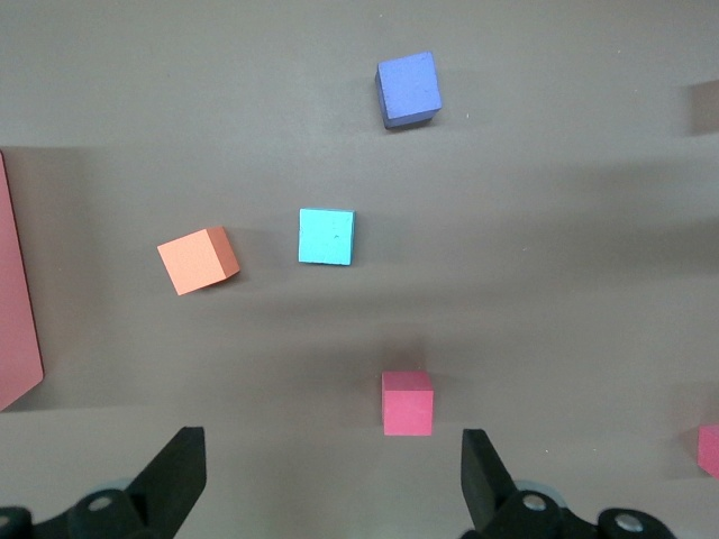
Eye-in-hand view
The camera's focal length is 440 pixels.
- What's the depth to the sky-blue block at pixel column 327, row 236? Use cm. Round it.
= 48
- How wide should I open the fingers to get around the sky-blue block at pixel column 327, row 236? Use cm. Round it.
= 6
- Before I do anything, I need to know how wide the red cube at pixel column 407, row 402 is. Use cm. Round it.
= 6
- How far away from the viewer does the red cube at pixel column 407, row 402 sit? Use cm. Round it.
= 52
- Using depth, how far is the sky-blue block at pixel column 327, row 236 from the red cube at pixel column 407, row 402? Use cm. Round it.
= 22
